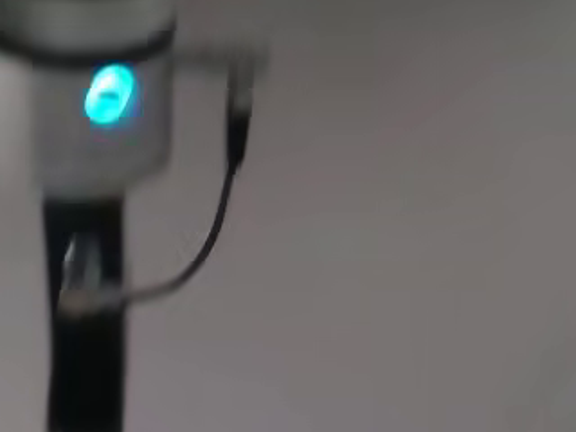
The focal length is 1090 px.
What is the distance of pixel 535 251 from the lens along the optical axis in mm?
493

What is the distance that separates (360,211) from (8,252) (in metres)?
0.175

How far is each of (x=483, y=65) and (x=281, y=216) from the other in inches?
4.78

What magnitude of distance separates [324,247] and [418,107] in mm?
82

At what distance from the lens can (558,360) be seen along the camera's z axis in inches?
18.78

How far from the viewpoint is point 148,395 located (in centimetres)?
51.4

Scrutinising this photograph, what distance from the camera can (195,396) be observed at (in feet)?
1.671

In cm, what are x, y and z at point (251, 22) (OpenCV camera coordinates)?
(-1.8, -9.8, 55.9)

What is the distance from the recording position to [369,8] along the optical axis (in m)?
0.547

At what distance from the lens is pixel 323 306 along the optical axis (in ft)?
1.667

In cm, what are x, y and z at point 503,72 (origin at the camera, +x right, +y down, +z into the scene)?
(10.3, -6.9, 52.2)

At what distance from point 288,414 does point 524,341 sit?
0.112 m

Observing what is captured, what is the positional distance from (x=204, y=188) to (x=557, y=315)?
18.1cm

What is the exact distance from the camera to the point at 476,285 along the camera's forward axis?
1.623 feet

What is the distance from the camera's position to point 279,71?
54.8cm

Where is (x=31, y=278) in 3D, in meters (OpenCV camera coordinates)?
(-0.124, 0.030, 0.544)

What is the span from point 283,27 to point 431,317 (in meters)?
0.167

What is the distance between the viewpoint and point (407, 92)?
530 mm
